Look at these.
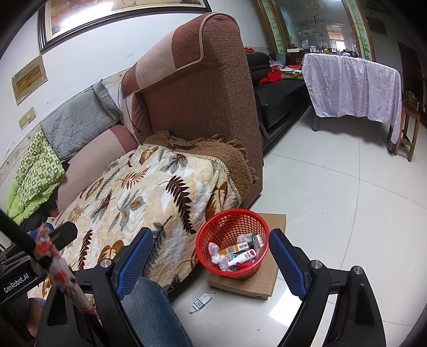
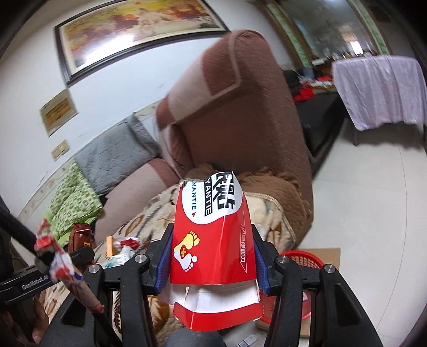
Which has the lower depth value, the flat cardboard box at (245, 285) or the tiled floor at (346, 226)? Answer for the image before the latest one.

flat cardboard box

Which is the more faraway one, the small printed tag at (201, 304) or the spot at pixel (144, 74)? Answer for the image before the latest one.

spot at pixel (144, 74)

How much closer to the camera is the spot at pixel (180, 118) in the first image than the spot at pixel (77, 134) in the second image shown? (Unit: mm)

161

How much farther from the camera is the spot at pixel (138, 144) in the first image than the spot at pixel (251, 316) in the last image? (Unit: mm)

958

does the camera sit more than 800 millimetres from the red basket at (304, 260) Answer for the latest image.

No.

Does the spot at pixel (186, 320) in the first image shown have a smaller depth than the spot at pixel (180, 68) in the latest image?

Yes.

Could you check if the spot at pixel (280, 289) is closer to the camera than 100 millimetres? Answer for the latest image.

Yes.

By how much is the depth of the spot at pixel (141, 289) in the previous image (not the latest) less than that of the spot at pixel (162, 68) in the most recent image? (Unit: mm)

902

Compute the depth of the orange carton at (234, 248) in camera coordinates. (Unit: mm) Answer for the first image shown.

489

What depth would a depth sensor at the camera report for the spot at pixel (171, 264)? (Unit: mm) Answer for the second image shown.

86

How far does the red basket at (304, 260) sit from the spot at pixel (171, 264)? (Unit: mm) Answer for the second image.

426

